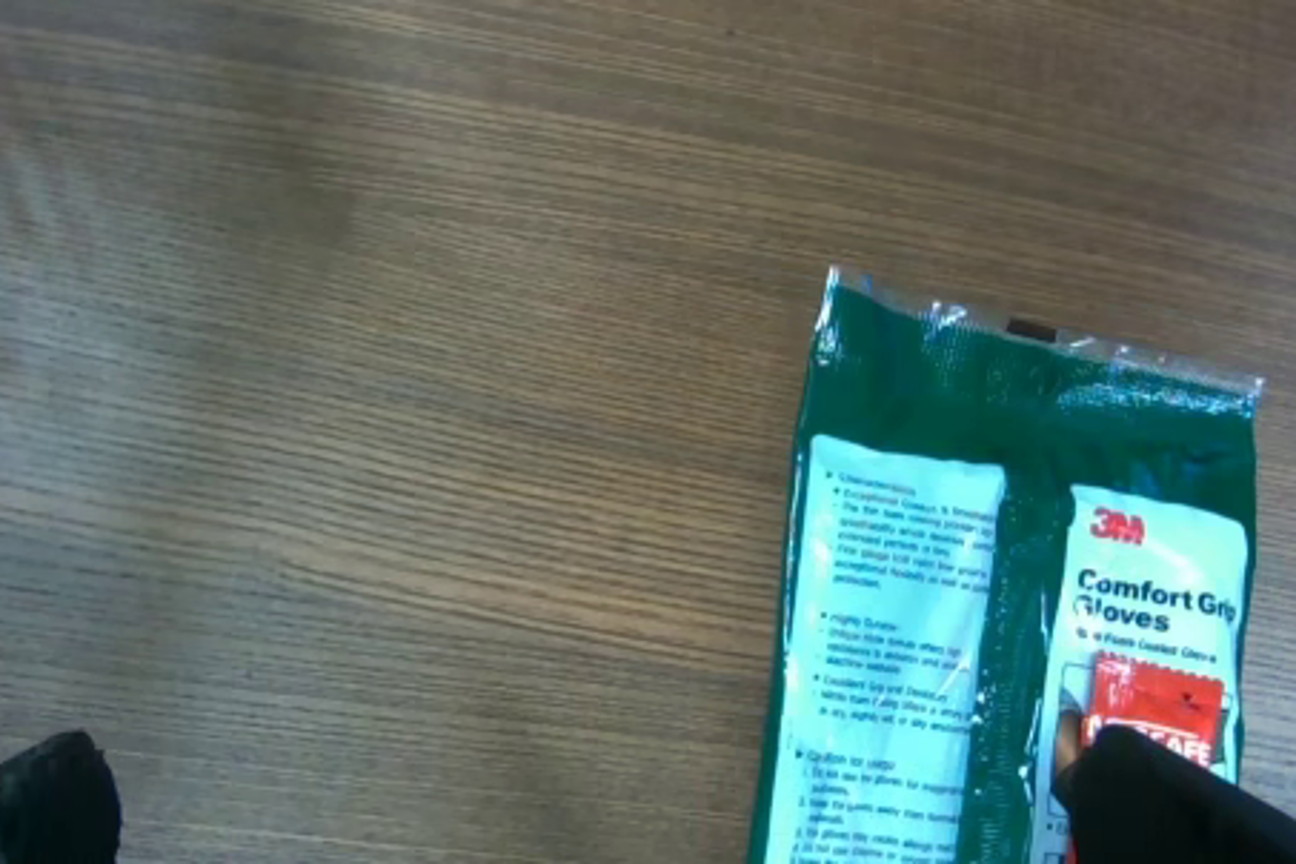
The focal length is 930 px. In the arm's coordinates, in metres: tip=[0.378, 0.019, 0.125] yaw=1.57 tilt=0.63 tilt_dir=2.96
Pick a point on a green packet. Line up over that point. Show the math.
Green packet: pixel (1019, 496)
Spot straight below the gripper: (525, 682)
Offset right in the picture ≈ 0.127 m
Offset up in the picture ≈ 0.047 m
Picture right, in the arm's axes = (cos(yaw), sin(yaw)) = (cos(1.57), sin(1.57)) = (0.001, 1.000)
Picture up, in the arm's axes = (-sin(yaw), cos(yaw)) = (-1.000, 0.001)
Move = offset right * picture right + offset up * picture up = 0.127 * (0.001, 1.000) + 0.047 * (-1.000, 0.001) = (-0.047, 0.127) m
New position = tip + move = (0.378, 0.019) + (-0.047, 0.127) = (0.331, 0.146) m
Distance to move = sqrt((-0.047)^2 + 0.127^2) = 0.135 m
Lined up already (within 0.02 m)? 0.135 >= 0.02, so no
